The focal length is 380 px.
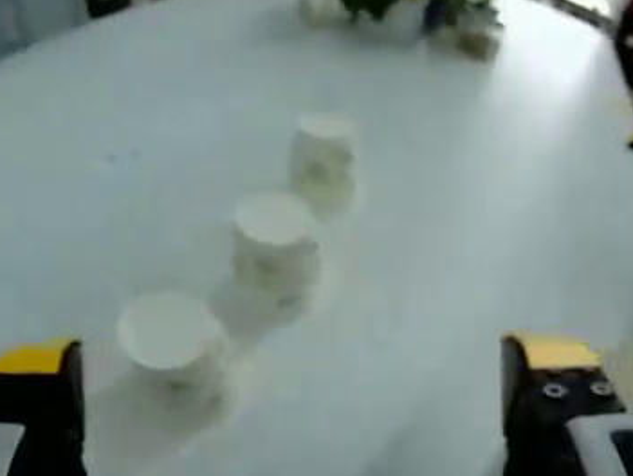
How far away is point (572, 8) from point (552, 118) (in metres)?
2.644

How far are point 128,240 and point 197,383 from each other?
173 mm

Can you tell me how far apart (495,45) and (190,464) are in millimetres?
835

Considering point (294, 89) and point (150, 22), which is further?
point (150, 22)

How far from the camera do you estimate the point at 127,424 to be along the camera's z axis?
0.213 m

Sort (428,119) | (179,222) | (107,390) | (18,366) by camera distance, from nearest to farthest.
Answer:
(18,366), (107,390), (179,222), (428,119)

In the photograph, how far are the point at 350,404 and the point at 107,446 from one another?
16.5 cm

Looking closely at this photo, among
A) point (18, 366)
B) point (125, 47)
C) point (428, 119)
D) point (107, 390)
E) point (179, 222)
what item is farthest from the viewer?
point (125, 47)

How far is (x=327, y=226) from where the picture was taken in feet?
1.135

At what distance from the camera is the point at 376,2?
58.6cm

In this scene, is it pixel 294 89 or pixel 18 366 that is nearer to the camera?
pixel 18 366

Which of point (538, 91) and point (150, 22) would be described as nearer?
point (538, 91)

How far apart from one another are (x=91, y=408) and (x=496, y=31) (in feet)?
2.833

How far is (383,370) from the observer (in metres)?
0.260

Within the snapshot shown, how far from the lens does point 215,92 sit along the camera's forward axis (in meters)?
0.491

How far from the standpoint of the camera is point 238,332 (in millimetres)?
271

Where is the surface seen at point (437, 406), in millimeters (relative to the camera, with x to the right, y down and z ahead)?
(85, 120, 243)

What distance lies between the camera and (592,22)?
2.028m

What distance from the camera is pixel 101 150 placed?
15.31 inches

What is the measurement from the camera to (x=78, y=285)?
275 millimetres

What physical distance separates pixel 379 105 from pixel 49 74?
1.896 ft

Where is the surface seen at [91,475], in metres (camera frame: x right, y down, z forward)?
(-0.139, 0.163, 0.184)

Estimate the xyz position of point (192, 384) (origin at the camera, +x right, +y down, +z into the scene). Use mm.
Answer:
(-65, 82, 192)
